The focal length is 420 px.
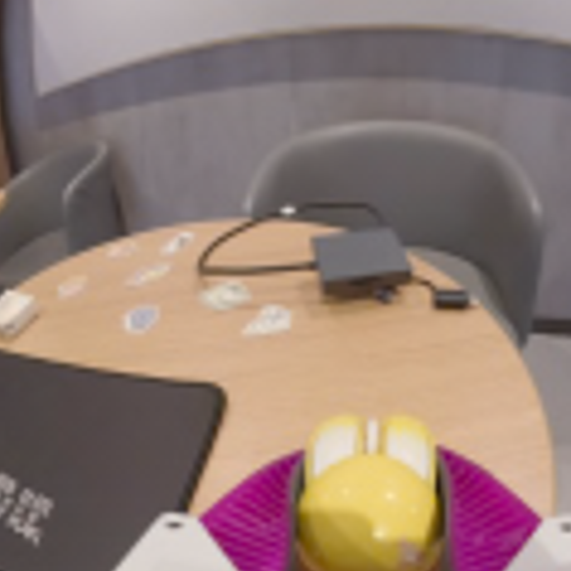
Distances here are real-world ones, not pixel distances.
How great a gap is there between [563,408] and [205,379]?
1284 mm

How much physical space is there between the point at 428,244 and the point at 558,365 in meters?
0.722

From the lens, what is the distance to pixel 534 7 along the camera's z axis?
820 millimetres

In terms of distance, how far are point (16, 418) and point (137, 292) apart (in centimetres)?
17.2

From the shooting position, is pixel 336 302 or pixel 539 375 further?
pixel 539 375

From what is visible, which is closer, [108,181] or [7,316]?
[7,316]

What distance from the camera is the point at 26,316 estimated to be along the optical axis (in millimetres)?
362

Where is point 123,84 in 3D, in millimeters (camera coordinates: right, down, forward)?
(-646, -749, 1384)

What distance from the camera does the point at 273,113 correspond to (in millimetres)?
1295

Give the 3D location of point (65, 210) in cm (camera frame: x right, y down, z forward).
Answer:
(-72.7, -24.5, 122.4)

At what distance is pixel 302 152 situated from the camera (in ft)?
3.279

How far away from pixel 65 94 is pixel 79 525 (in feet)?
5.961

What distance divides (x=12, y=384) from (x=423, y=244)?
100.6cm

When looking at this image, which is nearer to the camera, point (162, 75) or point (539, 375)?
point (539, 375)

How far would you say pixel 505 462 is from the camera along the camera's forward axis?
7.33 inches

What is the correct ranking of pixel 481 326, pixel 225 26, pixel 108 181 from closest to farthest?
pixel 481 326, pixel 225 26, pixel 108 181

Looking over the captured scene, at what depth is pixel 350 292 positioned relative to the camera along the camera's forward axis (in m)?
0.341

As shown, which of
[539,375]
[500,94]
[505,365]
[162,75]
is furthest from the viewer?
[162,75]

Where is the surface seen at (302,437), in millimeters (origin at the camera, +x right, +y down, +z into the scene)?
(7, 84, 225)

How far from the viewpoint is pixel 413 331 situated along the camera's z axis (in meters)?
0.290

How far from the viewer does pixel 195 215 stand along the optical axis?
1.610 metres

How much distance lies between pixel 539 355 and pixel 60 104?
219.1cm

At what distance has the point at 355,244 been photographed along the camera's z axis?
1.115ft
